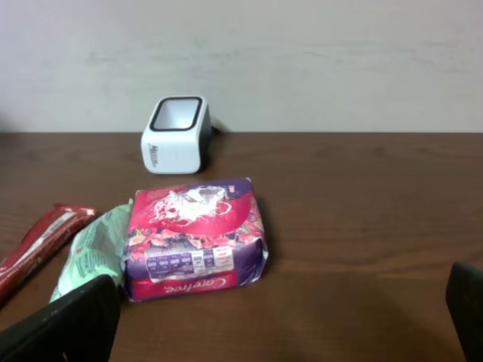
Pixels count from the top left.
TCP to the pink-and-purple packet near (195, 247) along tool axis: 16.0 cm
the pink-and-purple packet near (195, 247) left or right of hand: Left
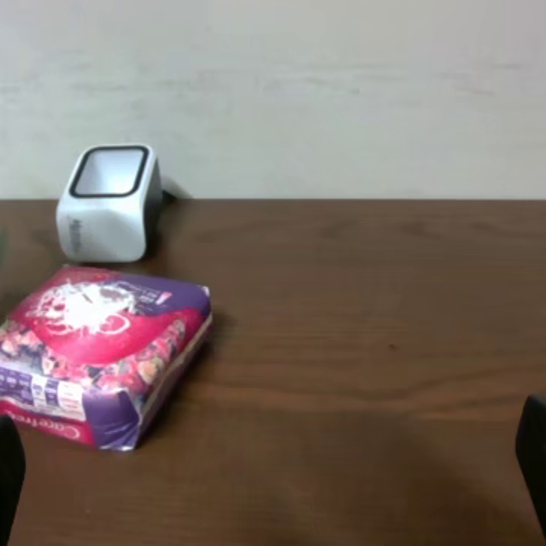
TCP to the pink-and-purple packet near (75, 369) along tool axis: 16.0 cm
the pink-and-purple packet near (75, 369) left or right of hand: Left
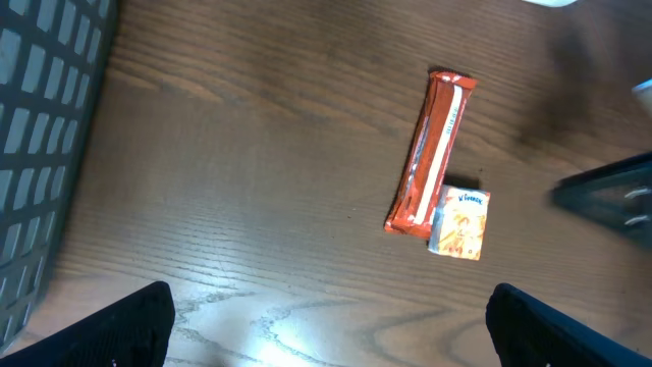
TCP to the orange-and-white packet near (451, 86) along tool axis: 28.5 cm
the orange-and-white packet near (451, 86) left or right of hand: Right
